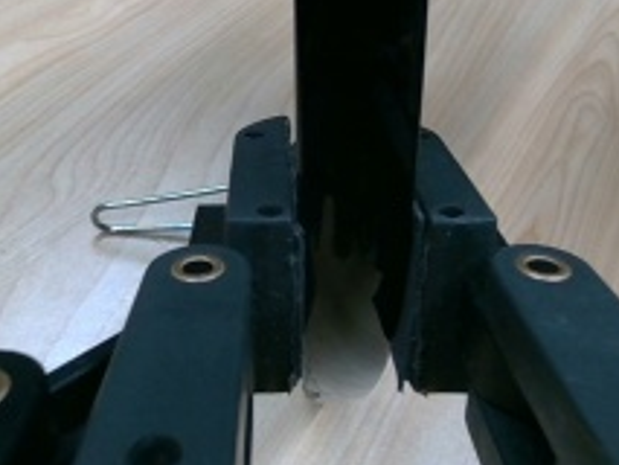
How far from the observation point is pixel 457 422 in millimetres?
193

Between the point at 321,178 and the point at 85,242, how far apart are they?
0.499ft

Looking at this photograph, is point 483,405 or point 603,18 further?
point 603,18

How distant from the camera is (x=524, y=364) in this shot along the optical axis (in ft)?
0.223

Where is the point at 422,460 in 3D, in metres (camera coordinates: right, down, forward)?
(0.032, 0.064, 0.183)

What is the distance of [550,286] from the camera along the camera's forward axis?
7.4cm

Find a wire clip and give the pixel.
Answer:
(152,207)

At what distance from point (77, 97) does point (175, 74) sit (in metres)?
0.045

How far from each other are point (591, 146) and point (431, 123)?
76 mm

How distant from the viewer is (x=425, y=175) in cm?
9.6

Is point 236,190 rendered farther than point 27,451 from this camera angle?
Yes

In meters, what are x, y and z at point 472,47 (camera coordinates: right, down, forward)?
(0.088, -0.100, 0.337)

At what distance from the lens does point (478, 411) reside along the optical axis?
82mm

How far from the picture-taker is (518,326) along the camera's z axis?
7.0 centimetres

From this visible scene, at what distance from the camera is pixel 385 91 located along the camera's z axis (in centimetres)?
7.5

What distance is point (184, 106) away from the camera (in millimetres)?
267

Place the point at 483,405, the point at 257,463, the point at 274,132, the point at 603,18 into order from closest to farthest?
1. the point at 483,405
2. the point at 274,132
3. the point at 257,463
4. the point at 603,18
